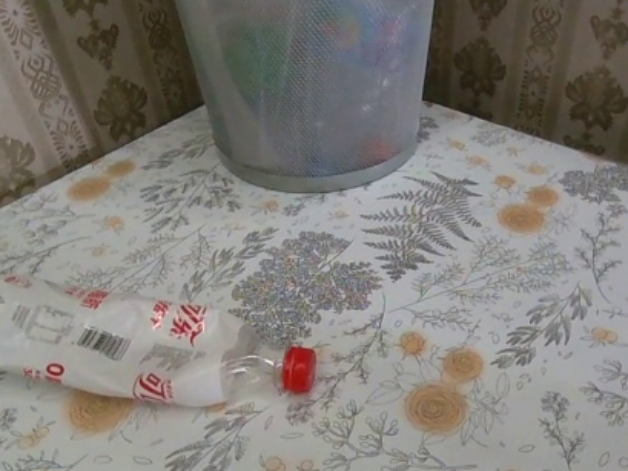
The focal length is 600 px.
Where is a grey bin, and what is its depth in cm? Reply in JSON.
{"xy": [307, 63], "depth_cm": 47.0}
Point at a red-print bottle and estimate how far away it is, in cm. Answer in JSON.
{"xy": [189, 355], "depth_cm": 40.0}
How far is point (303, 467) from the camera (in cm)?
35.7
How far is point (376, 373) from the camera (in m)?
0.406
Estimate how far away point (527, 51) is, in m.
0.658
